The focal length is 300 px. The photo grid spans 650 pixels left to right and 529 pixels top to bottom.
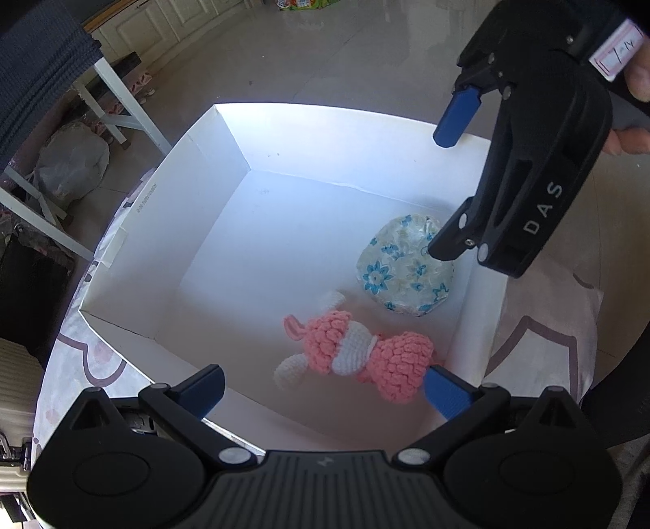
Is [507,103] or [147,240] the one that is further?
[147,240]

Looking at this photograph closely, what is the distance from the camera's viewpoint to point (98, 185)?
2.472 feet

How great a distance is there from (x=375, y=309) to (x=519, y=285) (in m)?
0.152

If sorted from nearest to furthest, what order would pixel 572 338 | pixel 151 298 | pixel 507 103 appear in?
pixel 507 103, pixel 572 338, pixel 151 298

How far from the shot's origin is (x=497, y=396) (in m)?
0.084

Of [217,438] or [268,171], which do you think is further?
[268,171]

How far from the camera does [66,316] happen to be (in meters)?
0.360

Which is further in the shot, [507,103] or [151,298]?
[151,298]

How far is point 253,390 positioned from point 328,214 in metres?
0.200

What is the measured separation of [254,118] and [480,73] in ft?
0.773

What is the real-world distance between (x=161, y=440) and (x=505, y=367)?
0.894 ft

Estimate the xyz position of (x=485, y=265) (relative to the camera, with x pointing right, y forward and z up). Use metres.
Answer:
(0.057, 0.097, 0.012)

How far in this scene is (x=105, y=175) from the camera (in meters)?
0.764

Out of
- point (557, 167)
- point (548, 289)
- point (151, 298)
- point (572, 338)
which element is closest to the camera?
point (557, 167)

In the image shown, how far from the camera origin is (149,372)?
181mm

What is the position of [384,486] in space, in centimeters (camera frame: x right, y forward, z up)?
(1.2, 5.0, -3.7)

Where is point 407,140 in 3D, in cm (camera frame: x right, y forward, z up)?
(7.2, 23.1, 13.6)

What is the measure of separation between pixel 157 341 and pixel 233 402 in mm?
147

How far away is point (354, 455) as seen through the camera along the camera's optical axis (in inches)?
2.40

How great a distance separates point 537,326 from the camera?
9.58 inches

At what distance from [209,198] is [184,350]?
0.177m

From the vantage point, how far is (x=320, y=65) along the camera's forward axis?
72.5 centimetres

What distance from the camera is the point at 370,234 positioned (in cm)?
30.7
